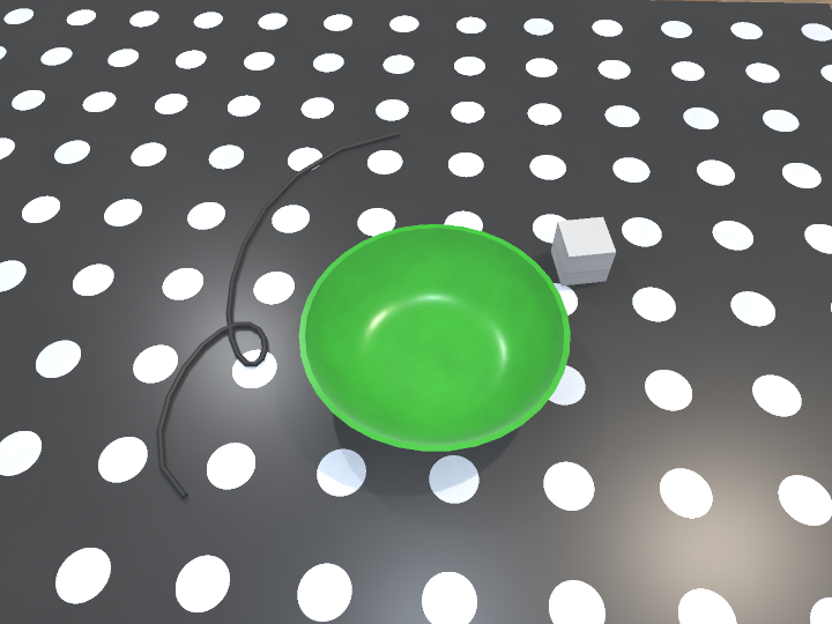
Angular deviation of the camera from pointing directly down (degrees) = 35
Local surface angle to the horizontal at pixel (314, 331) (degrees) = 62
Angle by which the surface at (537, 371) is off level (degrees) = 49
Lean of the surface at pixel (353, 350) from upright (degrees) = 57
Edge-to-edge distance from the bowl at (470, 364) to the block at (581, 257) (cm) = 2.3
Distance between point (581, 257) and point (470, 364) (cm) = 8.6
